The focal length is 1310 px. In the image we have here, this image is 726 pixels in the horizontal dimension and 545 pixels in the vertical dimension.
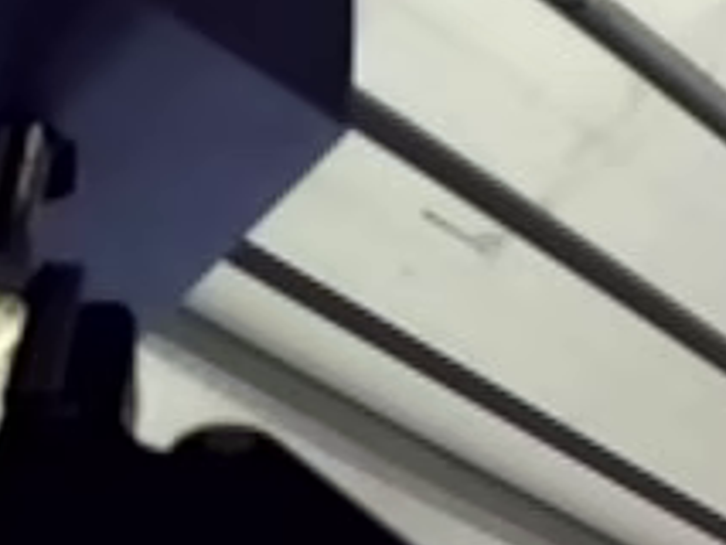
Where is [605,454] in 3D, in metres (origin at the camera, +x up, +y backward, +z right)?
(-0.052, -0.367, 0.069)

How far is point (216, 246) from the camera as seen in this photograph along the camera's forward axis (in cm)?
21.1

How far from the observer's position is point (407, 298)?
0.32 m

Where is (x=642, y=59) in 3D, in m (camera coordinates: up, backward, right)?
(0.046, -0.278, 0.061)

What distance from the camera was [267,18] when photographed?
198mm

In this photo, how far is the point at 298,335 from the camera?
0.33m

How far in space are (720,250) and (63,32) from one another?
0.18 m

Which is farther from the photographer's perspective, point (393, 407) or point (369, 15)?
point (393, 407)

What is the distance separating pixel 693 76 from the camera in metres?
0.28

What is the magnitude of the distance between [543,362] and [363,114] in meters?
0.09

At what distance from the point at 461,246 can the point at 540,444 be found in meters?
0.08

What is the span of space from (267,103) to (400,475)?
174 mm

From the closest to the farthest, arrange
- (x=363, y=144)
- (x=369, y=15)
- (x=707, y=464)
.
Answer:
(x=369, y=15)
(x=363, y=144)
(x=707, y=464)

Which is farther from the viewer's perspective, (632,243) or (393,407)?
(393,407)

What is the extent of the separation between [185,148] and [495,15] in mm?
91

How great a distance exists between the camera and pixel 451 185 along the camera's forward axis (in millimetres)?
297

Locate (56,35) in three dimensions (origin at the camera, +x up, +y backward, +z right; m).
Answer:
(0.034, -0.184, -0.044)

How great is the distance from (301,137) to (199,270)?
1.27 inches

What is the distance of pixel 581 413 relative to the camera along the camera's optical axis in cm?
34.4

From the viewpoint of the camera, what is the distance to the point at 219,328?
1.072 feet

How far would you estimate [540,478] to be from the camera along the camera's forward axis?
1.199 ft

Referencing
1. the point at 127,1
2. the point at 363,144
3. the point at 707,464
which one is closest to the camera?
the point at 127,1

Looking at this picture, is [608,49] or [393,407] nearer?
[608,49]
